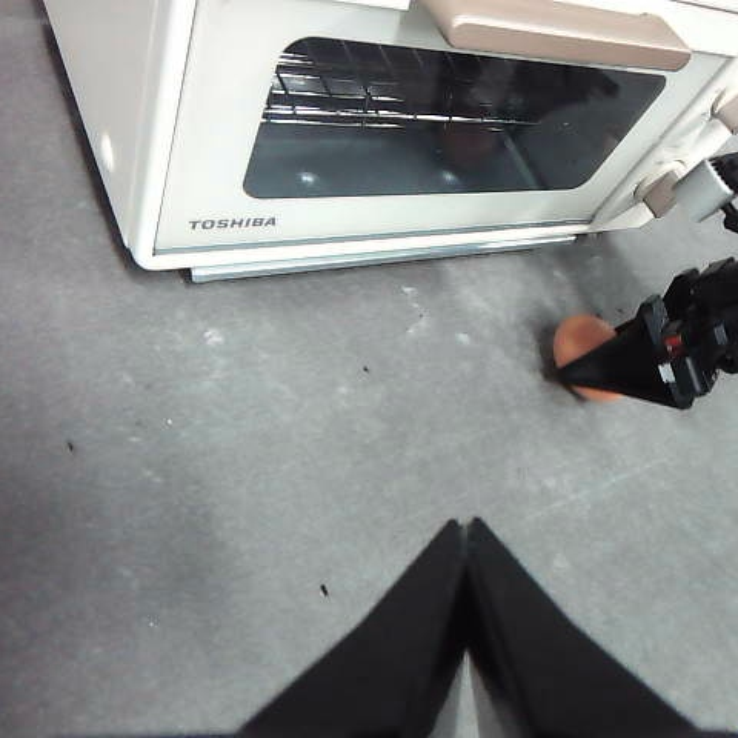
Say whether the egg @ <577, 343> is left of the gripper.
no

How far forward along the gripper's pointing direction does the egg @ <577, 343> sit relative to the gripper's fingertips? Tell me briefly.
That'd be 31.1 cm.

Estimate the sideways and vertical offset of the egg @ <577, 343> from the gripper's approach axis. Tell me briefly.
Move 6.8 cm to the right and 6.7 cm down.

